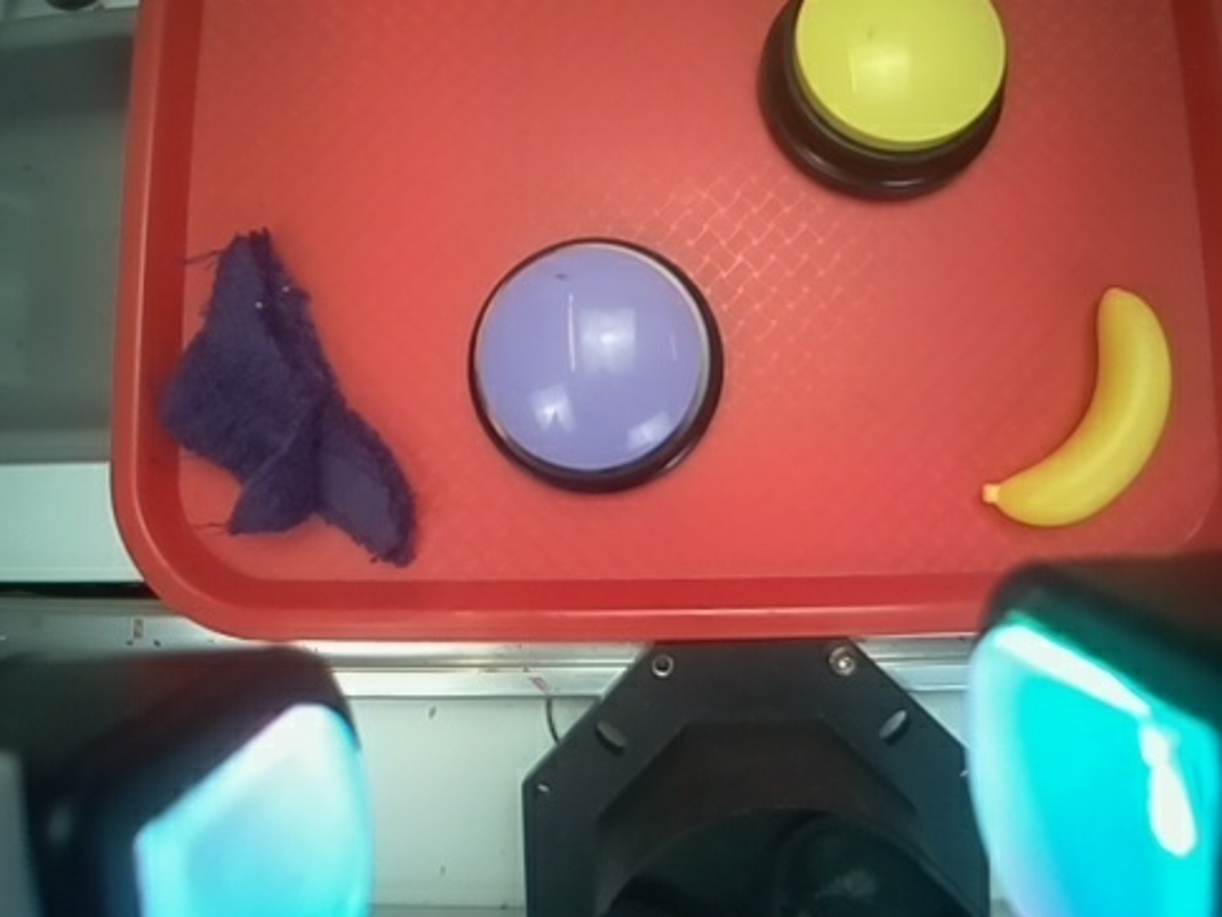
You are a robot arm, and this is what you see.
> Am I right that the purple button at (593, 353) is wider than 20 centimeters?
Nope
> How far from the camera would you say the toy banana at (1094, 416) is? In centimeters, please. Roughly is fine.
29 centimeters
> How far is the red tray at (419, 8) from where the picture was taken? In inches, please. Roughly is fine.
12 inches
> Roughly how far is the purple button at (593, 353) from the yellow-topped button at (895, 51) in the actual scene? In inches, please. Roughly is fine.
5 inches
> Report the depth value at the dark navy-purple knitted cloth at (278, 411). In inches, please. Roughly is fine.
11 inches
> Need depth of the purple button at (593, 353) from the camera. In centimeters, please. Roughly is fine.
26 centimeters
